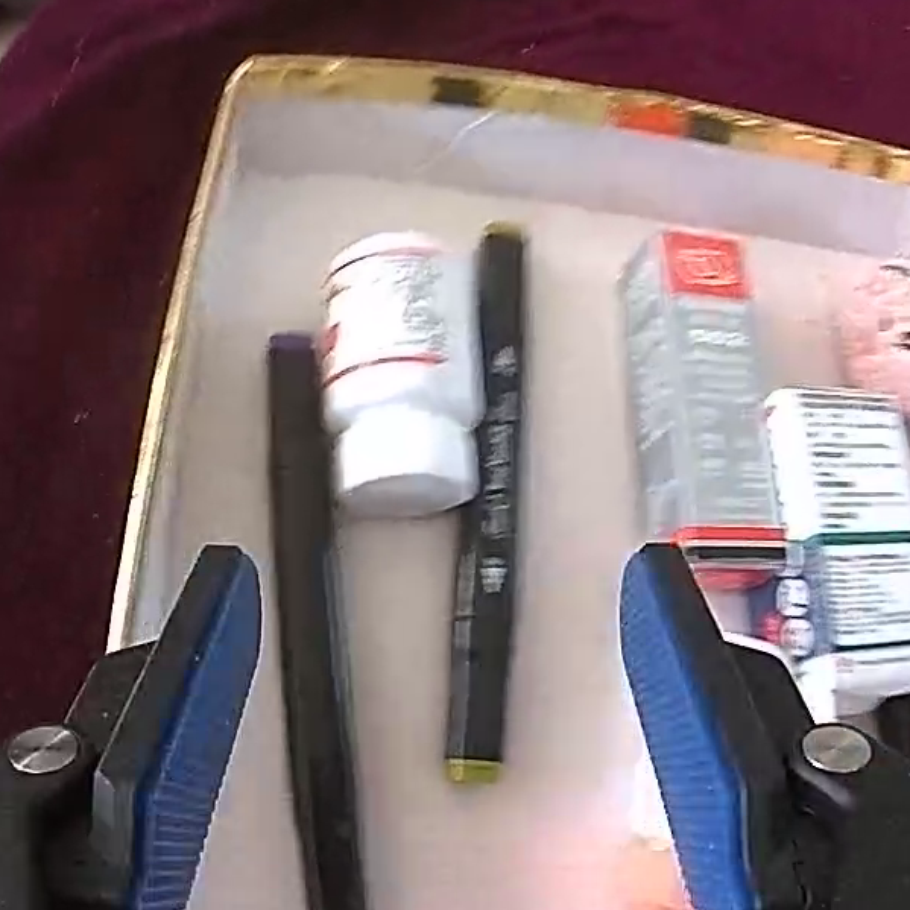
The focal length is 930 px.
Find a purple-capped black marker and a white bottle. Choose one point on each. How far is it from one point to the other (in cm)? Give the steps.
Purple-capped black marker: pixel (313, 646), depth ≈ 18.9 cm
White bottle: pixel (397, 372), depth ≈ 20.2 cm
Difference in the image plane ≈ 6.0 cm
Depth difference = 20.2 − 18.9 = 1.3 cm
Straight-line distance = √(difference in the image plane² + depth difference²) = √(6.0² + 1.3²) = 6.1 cm
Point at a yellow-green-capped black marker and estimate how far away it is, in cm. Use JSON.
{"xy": [488, 509], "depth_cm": 21.0}
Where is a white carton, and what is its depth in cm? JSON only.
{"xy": [860, 524], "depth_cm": 20.0}
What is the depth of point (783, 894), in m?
0.06
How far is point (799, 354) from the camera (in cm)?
26.2
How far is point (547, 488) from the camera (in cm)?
22.9
